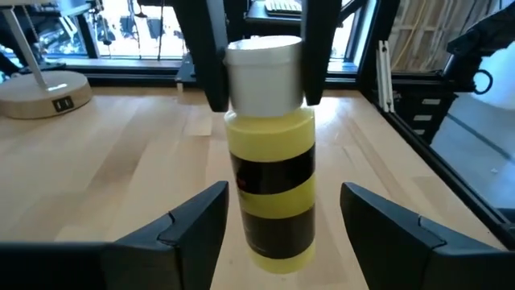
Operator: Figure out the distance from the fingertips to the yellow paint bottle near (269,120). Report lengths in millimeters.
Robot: about 40 mm
